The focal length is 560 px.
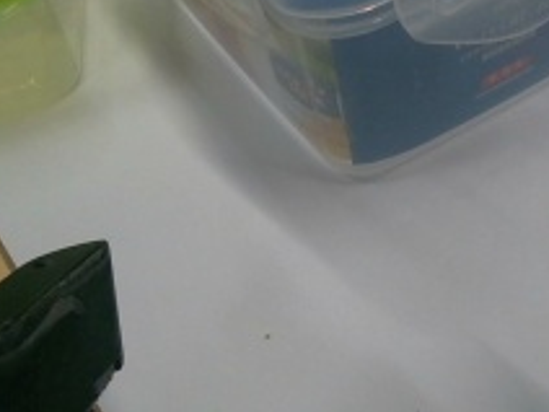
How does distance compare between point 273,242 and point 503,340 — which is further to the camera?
point 273,242

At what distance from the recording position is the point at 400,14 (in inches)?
5.10

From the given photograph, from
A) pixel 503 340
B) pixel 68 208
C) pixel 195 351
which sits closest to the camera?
pixel 503 340

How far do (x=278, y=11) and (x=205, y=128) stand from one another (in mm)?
85

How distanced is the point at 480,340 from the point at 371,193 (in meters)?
0.059

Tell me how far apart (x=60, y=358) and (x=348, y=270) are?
9.5 centimetres

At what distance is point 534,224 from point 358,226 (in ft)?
0.166

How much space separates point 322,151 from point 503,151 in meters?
0.058

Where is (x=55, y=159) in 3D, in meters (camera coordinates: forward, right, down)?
(0.221, -0.080, -0.017)

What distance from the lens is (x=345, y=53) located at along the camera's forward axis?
0.464ft

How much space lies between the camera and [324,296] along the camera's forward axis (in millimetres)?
154

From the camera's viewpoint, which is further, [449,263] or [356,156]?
[356,156]

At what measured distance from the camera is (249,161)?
19.6cm

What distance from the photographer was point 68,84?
0.803 feet

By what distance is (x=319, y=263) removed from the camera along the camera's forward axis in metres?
0.161

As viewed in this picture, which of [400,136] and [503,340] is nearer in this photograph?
[503,340]

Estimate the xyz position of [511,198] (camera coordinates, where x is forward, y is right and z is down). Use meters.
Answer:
(0.160, 0.070, -0.002)

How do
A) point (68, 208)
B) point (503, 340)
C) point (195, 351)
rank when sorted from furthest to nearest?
point (68, 208)
point (195, 351)
point (503, 340)

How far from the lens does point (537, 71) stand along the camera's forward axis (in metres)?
0.178

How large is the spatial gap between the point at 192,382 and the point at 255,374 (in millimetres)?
17

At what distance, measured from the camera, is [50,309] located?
75mm

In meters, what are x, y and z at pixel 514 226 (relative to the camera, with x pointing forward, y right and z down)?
(0.153, 0.068, 0.006)

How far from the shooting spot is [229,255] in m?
0.171
